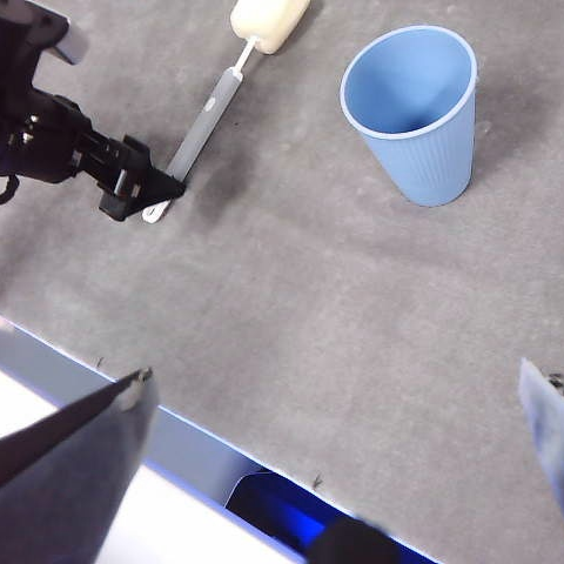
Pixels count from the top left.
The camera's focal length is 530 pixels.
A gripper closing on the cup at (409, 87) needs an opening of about 7.7 centimeters.
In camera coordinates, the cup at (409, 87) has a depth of 36.8 centimeters.
